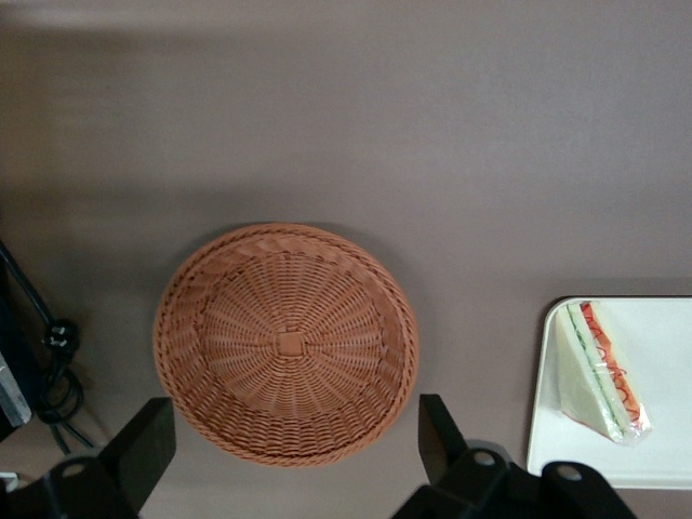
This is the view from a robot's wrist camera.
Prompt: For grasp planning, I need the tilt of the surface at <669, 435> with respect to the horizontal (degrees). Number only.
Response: 1

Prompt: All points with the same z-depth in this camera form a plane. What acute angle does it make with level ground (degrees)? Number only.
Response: 15

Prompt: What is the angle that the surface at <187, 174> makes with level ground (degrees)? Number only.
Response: 0

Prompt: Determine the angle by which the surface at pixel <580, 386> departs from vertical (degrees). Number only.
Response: 6

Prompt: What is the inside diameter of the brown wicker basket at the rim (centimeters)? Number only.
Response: 27.4

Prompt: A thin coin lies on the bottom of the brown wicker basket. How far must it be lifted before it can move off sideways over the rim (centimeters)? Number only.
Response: 4.6

